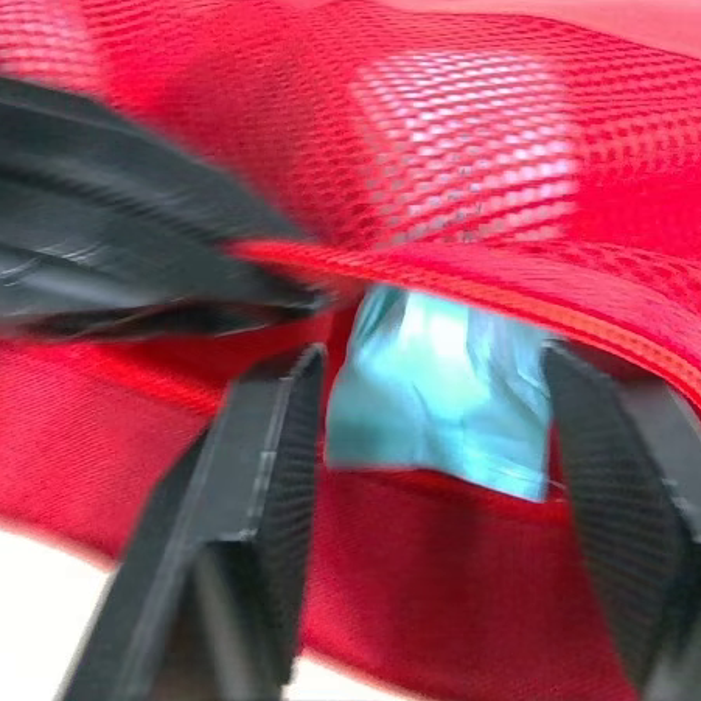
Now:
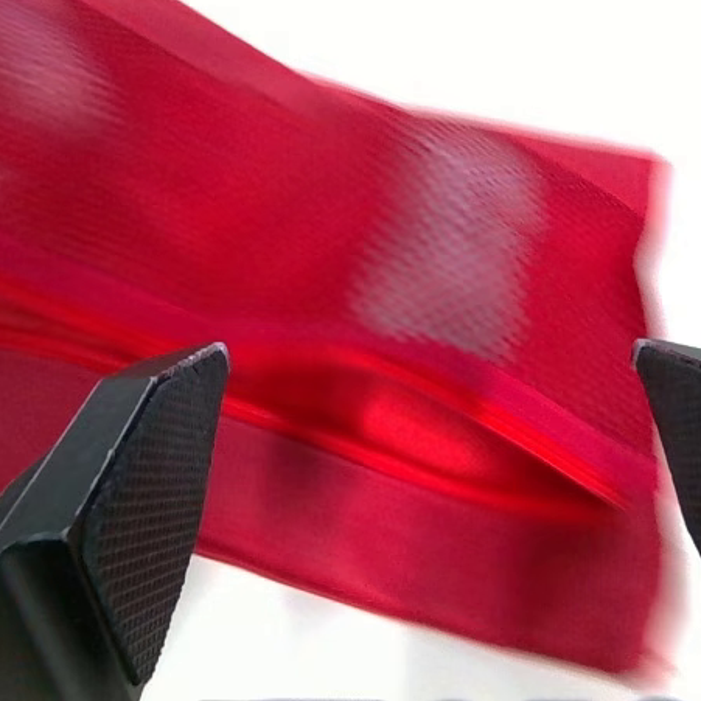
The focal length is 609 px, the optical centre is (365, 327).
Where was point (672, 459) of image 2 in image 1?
on the gripper
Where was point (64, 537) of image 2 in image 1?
on the gripper
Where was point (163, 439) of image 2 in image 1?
on the gripper
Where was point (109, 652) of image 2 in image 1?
on the gripper
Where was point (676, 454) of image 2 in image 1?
on the gripper
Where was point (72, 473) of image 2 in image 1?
on the gripper
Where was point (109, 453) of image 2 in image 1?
on the gripper
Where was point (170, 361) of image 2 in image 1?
on the gripper
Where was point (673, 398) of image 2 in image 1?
on the gripper
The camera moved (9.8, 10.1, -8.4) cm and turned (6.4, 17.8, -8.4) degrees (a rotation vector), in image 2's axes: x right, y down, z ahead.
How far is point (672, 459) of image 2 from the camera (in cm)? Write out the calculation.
Match in image 1: it moves with the camera, so can't triangulate
Depth by eye ≈ 9.1 cm
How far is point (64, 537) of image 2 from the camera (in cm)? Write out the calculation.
Match in image 1: it moves with the camera, so can't triangulate
Depth by eye ≈ 5.5 cm
